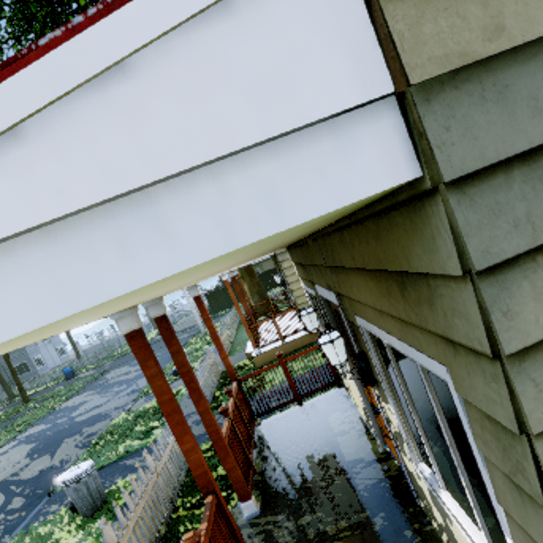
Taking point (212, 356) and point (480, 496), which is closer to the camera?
point (480, 496)

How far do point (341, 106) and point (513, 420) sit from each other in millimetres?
988

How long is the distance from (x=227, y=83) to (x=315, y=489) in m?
5.47

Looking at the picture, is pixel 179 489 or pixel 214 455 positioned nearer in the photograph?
pixel 179 489

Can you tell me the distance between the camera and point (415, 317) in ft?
6.60

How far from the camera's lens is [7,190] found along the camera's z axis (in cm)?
130

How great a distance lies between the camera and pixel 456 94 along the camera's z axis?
1300 mm

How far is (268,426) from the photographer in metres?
8.87

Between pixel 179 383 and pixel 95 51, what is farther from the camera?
pixel 179 383

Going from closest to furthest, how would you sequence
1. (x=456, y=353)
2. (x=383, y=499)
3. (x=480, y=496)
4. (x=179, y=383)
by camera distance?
(x=456, y=353)
(x=480, y=496)
(x=383, y=499)
(x=179, y=383)

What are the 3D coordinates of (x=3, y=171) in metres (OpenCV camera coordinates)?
(-0.60, -0.22, 1.30)

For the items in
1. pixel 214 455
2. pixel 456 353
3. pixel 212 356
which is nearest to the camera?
pixel 456 353

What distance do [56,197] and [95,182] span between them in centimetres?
10

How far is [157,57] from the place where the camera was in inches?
51.2

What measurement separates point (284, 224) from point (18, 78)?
67 centimetres

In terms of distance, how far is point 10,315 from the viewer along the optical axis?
1326 millimetres

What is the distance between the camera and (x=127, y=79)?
1.30 m

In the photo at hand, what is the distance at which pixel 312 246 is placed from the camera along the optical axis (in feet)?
16.0

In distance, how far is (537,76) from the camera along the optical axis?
4.26 feet

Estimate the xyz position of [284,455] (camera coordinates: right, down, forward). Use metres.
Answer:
(0.22, 2.72, 7.28)

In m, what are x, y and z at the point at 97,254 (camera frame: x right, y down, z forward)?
(-0.41, -0.03, 1.33)

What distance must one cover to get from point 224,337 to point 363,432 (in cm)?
1673

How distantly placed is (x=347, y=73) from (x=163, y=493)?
827cm
